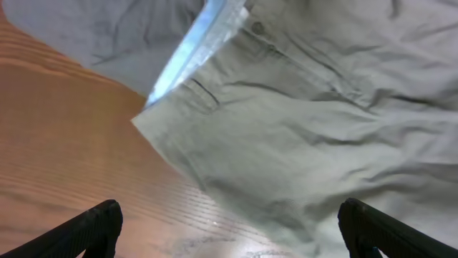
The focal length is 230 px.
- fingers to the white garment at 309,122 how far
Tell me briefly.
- approx 24.6 centimetres
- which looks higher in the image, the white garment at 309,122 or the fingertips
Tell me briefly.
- The white garment at 309,122 is higher in the image.
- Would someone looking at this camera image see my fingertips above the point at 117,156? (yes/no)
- No.
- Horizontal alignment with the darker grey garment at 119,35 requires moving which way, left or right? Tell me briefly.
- Left, that's it.
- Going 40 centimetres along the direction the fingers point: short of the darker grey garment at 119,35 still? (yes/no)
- no
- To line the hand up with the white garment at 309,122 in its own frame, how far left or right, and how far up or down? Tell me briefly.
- The gripper should go 10.6 centimetres right and 5.8 centimetres down.
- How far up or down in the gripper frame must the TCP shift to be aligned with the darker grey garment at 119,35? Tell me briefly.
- Move 5.0 centimetres up.
